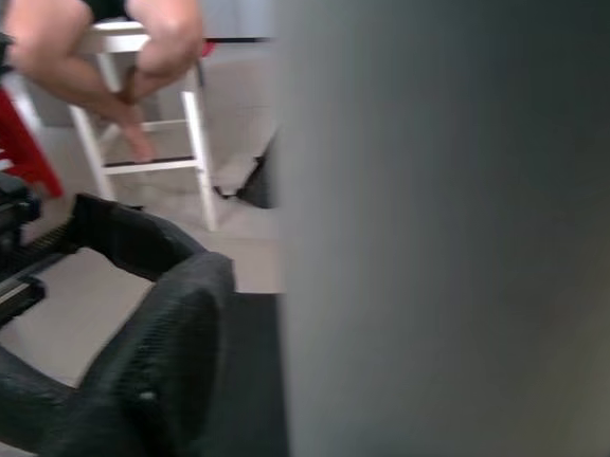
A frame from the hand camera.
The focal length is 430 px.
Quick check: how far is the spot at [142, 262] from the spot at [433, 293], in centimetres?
roughly 13.7 centimetres
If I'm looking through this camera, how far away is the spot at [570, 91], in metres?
That's 0.044 metres.
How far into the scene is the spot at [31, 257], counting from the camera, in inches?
That's 6.5 inches.
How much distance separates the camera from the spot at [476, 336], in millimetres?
61 millimetres or so.
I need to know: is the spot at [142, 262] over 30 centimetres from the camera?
no
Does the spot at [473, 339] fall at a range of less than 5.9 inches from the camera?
yes
